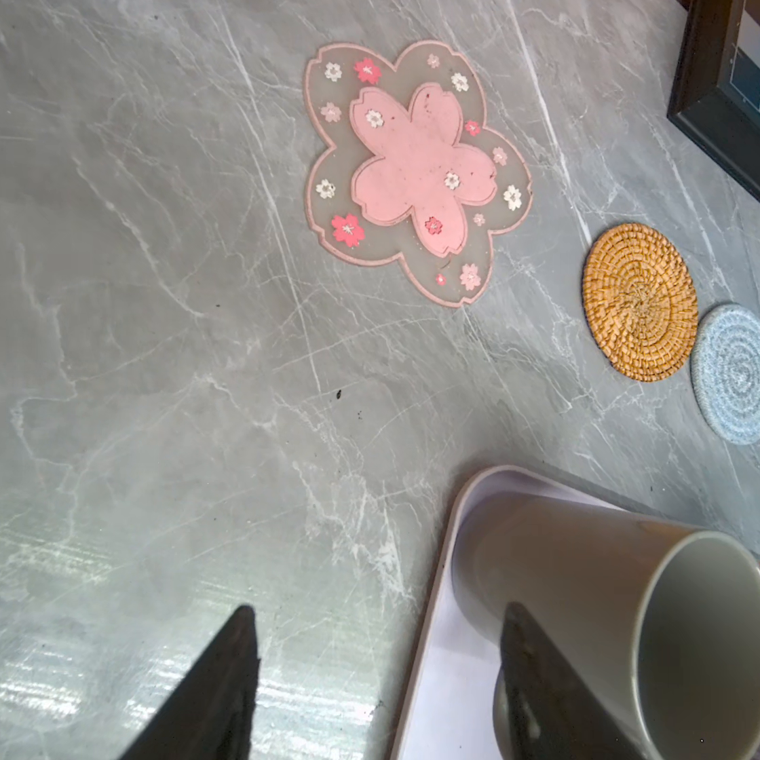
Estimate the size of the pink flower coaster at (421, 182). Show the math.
Physical span ~ 14.6 cm
Edge pixels: (416, 43), (420, 290)
Span in pixels = sqrt((420 - 416)**2 + (290 - 43)**2) = 247 px
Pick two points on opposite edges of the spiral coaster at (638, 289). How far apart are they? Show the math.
Physical span ~ 10.7 cm
Edge pixels: (619, 226), (661, 378)
Span in pixels = sqrt((661 - 619)**2 + (378 - 226)**2) = 158 px
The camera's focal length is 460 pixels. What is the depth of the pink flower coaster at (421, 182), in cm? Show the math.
Depth = focal length * physical span / span in pixels = 460 * 14.6 / 247 = 27.2 cm
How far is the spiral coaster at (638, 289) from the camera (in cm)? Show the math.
Depth = focal length * physical span / span in pixels = 460 * 10.7 / 158 = 31.2 cm
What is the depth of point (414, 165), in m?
0.270
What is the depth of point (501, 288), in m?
0.289
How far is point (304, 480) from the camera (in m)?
0.230
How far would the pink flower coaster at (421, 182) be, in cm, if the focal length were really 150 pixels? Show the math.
Depth = focal length * physical span / span in pixels = 150 * 14.6 / 247 = 8.9 cm
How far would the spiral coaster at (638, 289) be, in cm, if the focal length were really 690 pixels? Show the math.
Depth = focal length * physical span / span in pixels = 690 * 10.7 / 158 = 46.7 cm
